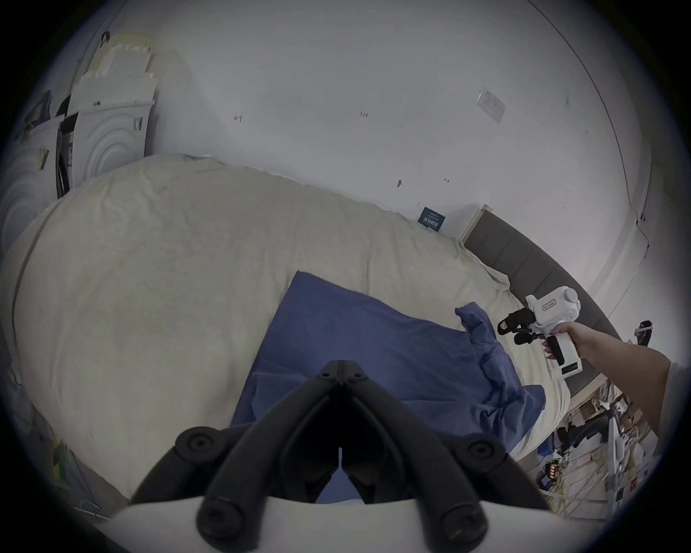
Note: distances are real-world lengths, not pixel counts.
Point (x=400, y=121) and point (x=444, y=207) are 61 cm apart.
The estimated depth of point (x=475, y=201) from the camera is 115 cm.
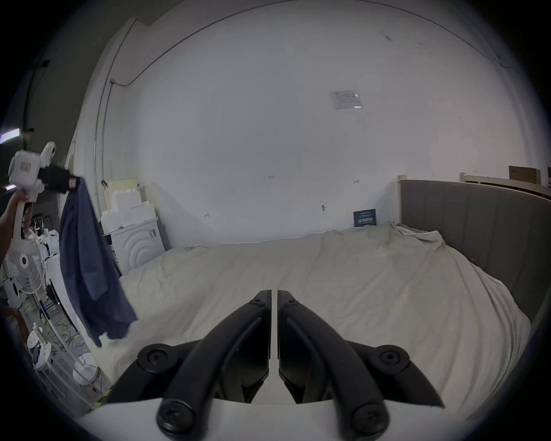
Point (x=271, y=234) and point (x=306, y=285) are 74 cm apart.
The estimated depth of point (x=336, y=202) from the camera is 113 cm.
